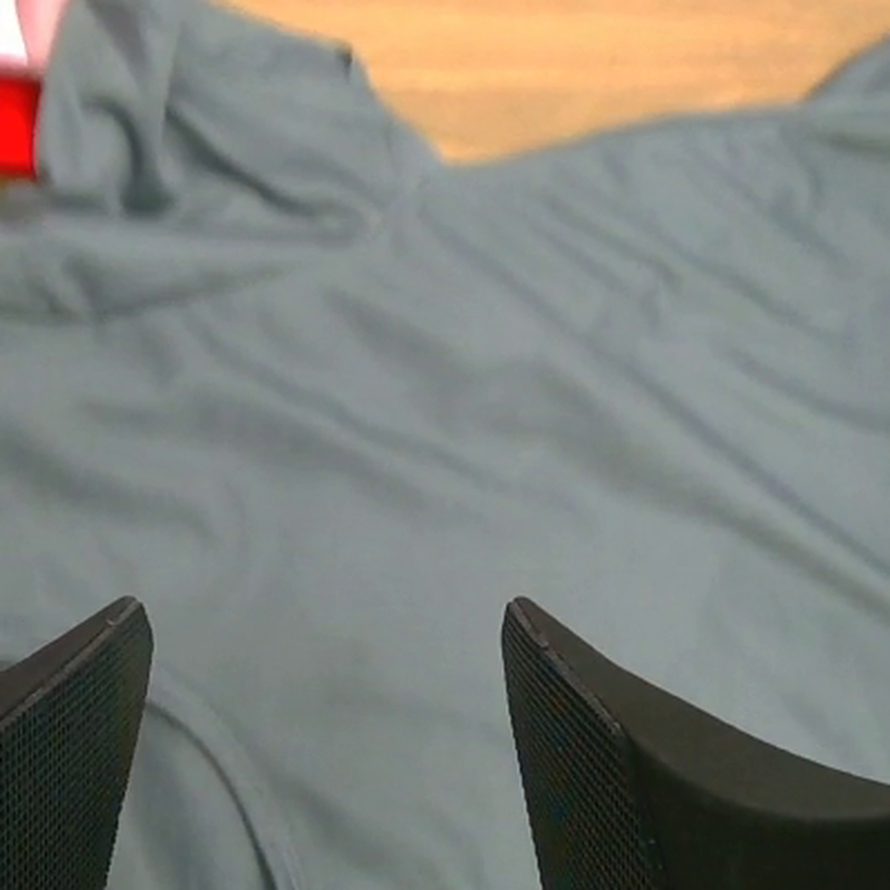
the grey cloth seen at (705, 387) offset from the fingertips along pointing direction - 18.9 cm
the grey cloth offset left or right of the jaws - right 15.1 cm
